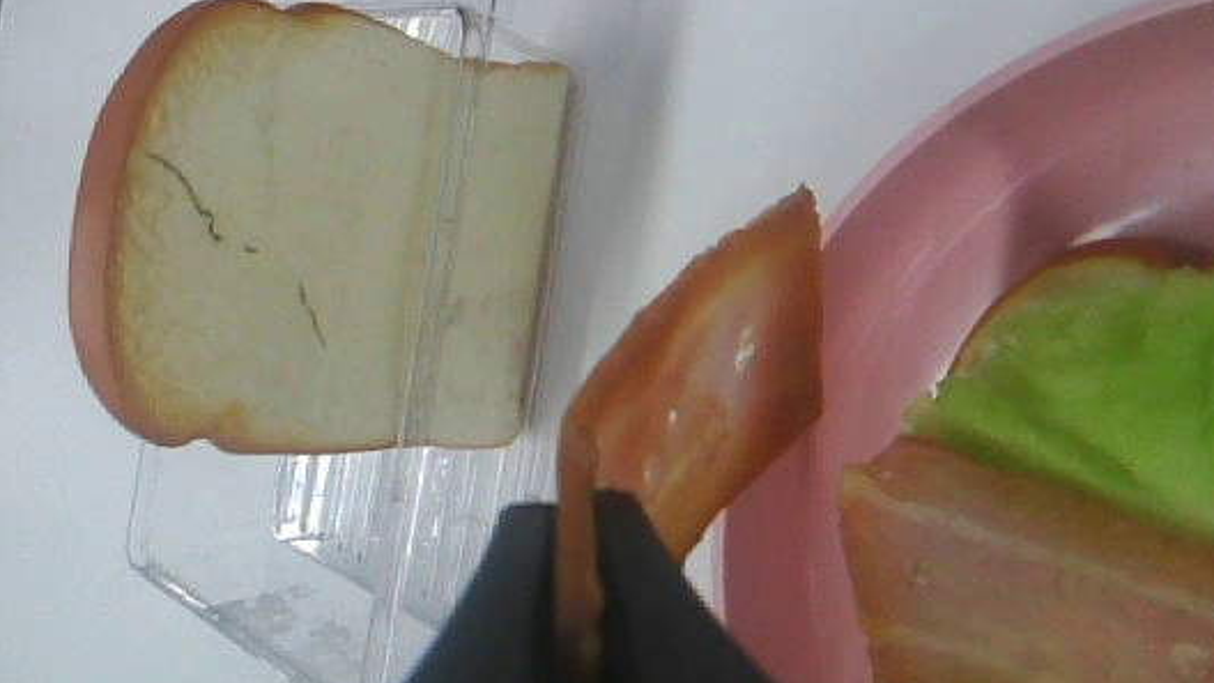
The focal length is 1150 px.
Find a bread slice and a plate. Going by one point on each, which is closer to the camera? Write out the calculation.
Bread slice: at (260, 215), depth ≈ 25.0 cm
Plate: at (1139, 127), depth ≈ 20.9 cm
Compare the depths: 20.9 < 25.0
Answer: plate
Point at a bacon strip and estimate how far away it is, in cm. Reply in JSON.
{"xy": [1033, 612], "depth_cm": 20.0}
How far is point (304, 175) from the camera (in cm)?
25.8
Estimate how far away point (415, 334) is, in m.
0.290
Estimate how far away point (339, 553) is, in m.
0.387
